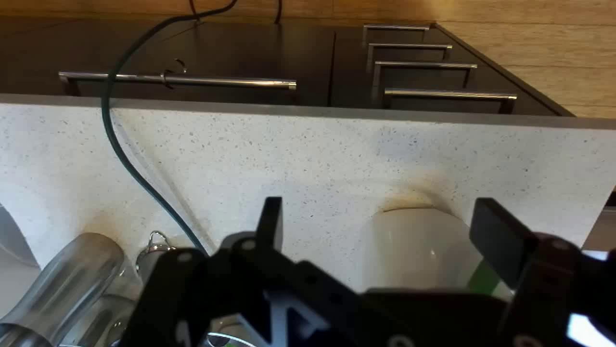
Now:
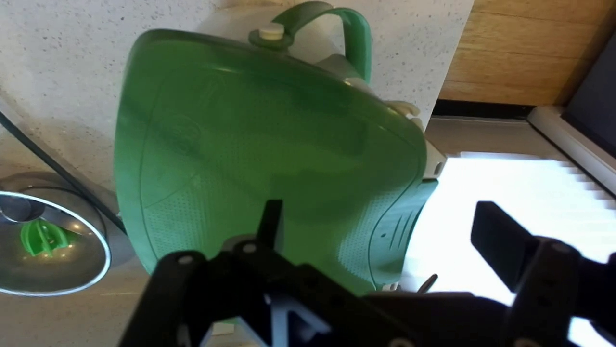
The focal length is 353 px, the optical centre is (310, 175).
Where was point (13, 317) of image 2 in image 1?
out of view
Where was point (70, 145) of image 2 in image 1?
hidden
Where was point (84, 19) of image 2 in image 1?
[286, 217]
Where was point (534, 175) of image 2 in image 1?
out of view
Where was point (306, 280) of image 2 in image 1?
on the gripper
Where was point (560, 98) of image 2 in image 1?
out of view
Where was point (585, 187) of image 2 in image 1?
out of view
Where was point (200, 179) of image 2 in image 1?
out of view
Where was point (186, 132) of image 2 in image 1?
out of view
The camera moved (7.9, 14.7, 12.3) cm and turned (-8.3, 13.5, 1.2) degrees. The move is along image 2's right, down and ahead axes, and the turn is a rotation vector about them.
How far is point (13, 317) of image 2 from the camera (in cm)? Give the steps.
In image 1: out of view, so can't triangulate
Depth by eye ~ 57.5 cm
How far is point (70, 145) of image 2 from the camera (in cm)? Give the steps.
In image 1: hidden, so can't triangulate
Depth by eye ~ 44.3 cm
